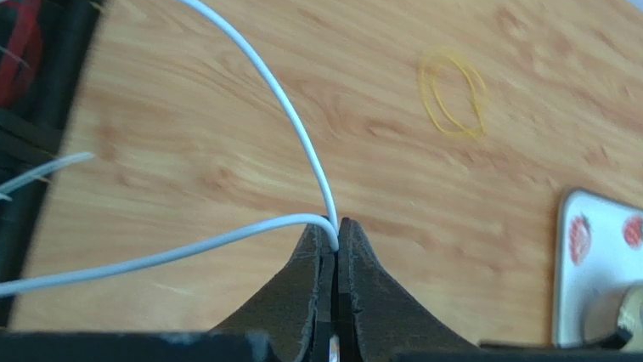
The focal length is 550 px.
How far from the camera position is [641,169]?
0.81 m

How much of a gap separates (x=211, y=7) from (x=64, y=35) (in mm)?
134

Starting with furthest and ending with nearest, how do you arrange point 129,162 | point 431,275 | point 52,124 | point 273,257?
point 431,275
point 273,257
point 129,162
point 52,124

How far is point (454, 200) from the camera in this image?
58.8 cm

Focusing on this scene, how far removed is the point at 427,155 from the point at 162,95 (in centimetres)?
27.8

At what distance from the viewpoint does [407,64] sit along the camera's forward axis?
568mm

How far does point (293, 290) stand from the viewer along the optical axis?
3.68 inches

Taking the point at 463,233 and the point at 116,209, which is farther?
the point at 463,233

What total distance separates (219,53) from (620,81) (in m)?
0.64

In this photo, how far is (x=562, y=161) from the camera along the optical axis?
70.3 cm

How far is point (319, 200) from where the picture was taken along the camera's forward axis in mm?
495

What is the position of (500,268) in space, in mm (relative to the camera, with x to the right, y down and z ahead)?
(202, 99, 618)

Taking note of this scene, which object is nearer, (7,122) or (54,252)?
(7,122)

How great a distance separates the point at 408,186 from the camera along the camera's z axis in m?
0.55

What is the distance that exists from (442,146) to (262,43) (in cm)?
22.6

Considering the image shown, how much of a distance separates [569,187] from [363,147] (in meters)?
0.34

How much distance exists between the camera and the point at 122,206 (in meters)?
0.40

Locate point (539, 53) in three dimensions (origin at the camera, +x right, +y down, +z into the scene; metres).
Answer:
(0.282, -0.165, 0.697)

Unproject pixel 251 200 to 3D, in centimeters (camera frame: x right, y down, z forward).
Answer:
(-5.7, 1.6, 45.9)

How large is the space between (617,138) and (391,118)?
430mm

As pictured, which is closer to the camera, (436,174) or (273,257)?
(273,257)

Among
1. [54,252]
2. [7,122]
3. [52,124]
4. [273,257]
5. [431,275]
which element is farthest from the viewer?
[431,275]

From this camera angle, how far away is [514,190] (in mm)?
644
